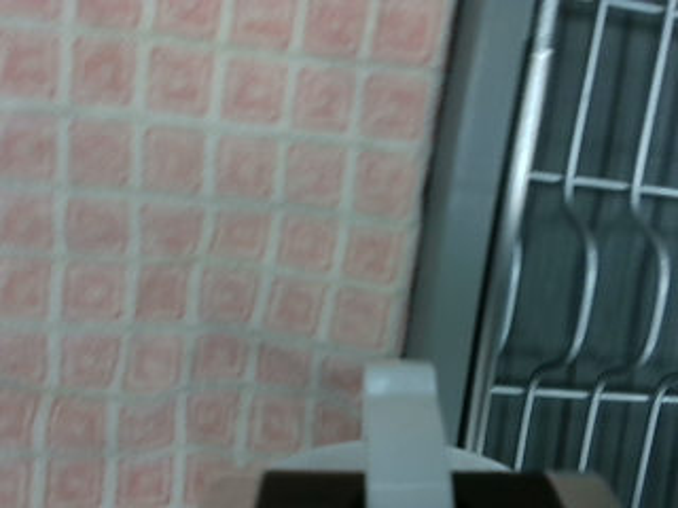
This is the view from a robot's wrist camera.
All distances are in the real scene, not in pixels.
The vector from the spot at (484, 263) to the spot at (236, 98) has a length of 9.2 centimetres.
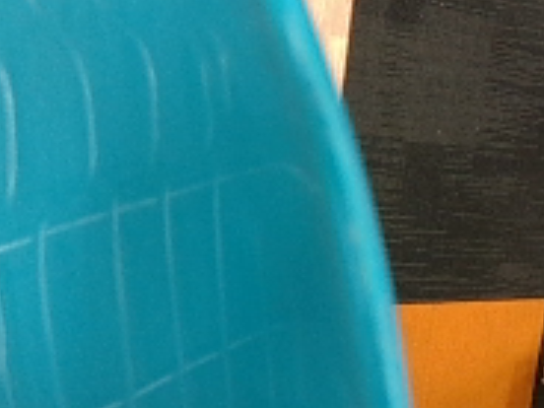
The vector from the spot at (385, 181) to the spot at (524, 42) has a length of 34.8 centimetres.
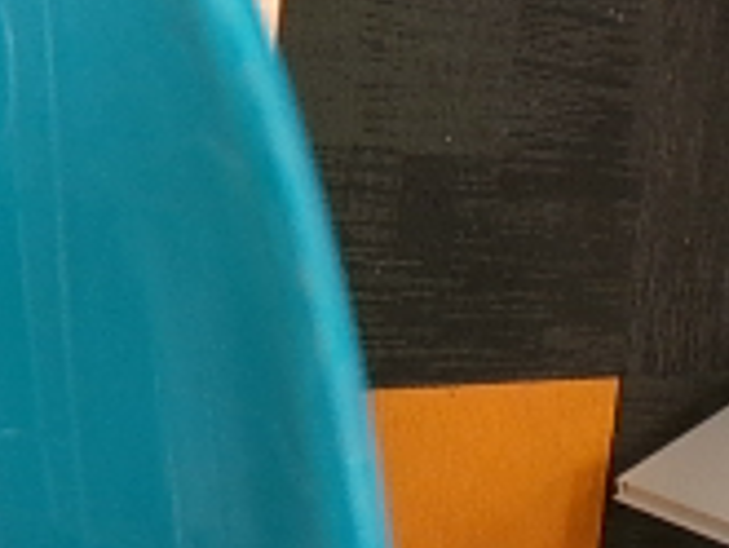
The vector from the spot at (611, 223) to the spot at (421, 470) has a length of 38.6 centimetres.
